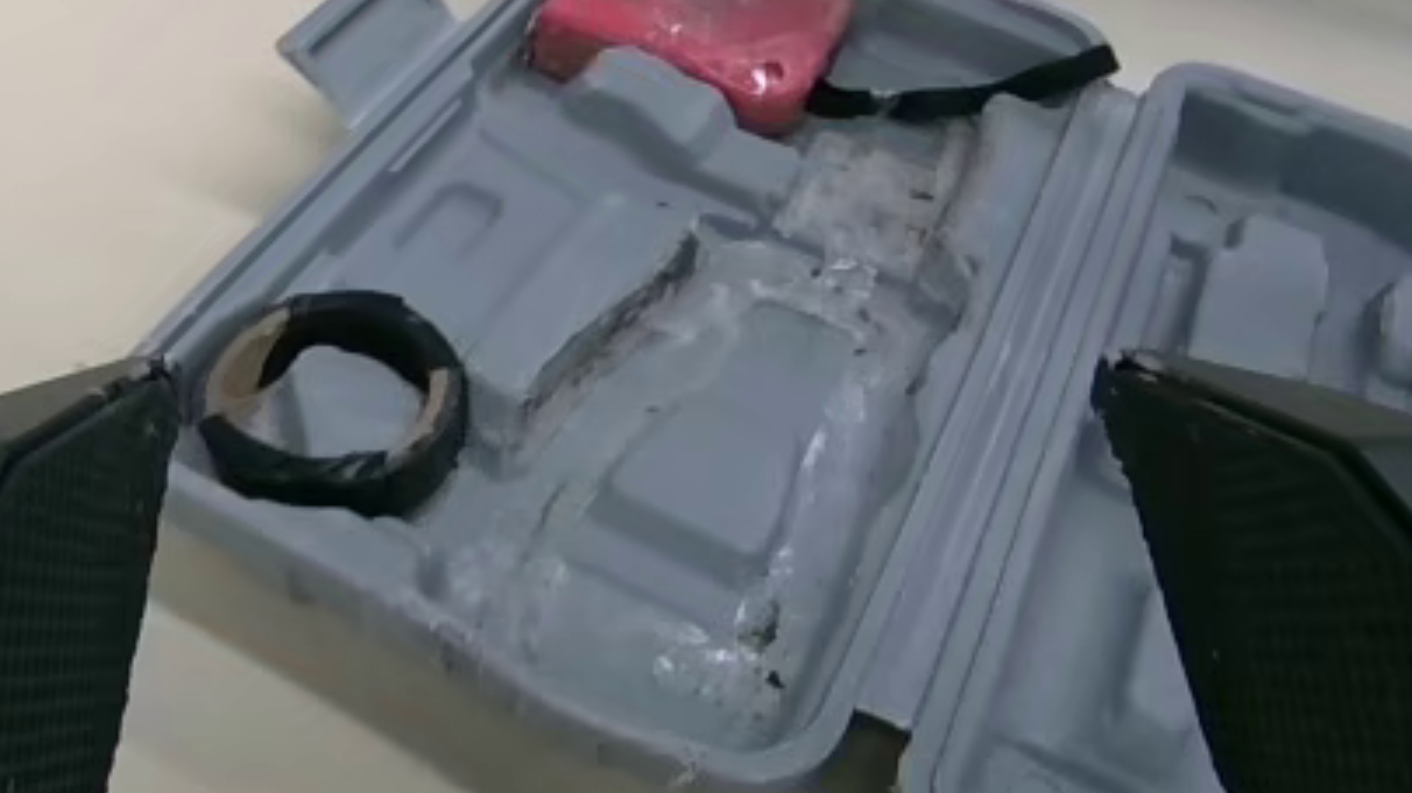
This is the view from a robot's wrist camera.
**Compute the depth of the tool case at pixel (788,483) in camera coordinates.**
I'd say 0.222 m.

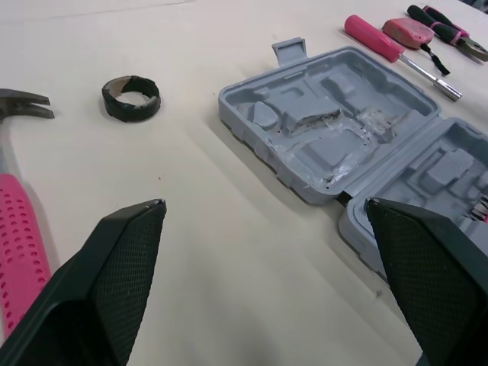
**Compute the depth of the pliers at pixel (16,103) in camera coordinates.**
I'd say 0.198 m.

